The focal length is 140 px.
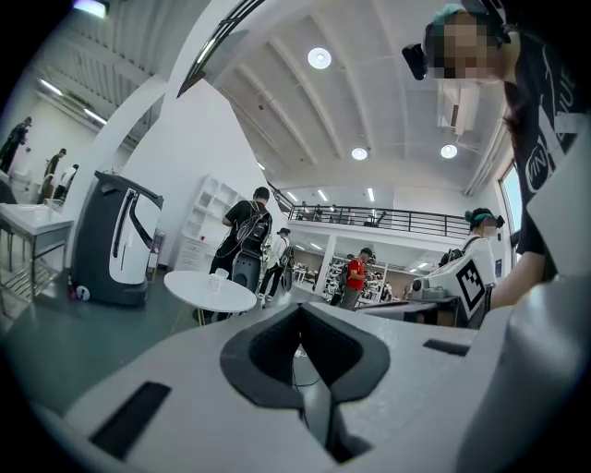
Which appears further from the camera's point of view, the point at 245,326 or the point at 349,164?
the point at 349,164

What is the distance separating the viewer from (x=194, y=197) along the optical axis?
222.6cm

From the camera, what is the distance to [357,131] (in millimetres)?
4788

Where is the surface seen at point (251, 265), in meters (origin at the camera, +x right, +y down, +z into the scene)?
(-0.472, 0.315, 1.381)

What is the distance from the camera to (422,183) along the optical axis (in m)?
4.58

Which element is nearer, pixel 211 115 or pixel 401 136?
pixel 211 115

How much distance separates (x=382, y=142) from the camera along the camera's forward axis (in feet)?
15.49

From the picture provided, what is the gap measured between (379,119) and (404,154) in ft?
6.46

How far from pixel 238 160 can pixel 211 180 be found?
0.94 metres

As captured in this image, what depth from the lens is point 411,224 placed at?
4.35m

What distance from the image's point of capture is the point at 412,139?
3.83m

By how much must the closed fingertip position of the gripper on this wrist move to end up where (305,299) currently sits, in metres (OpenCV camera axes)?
(0.240, 2.013, 4.096)

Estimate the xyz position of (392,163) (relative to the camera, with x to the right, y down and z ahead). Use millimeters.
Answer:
(4325, -3231, 5198)

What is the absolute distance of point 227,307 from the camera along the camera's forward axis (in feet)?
1.70

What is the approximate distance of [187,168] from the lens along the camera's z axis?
2031 millimetres

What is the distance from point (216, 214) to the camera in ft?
8.40

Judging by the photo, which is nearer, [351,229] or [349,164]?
[351,229]

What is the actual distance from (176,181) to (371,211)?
6.29 meters

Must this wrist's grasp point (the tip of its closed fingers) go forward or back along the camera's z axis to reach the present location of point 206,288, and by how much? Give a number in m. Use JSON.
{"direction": "forward", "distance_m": 0.520}

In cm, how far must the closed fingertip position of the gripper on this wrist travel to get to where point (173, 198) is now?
291.5

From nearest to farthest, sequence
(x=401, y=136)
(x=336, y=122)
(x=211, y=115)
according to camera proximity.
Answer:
(x=211, y=115) → (x=401, y=136) → (x=336, y=122)

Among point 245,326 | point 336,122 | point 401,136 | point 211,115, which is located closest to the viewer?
point 245,326

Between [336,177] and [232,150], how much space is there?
17.005 ft

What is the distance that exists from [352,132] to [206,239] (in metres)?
6.60

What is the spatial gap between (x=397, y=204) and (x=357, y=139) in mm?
3328

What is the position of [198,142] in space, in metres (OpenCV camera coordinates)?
(-1.913, -1.785, 2.060)

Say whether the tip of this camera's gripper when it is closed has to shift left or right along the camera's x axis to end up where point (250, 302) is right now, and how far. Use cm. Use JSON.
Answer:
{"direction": "left", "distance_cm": 25.4}
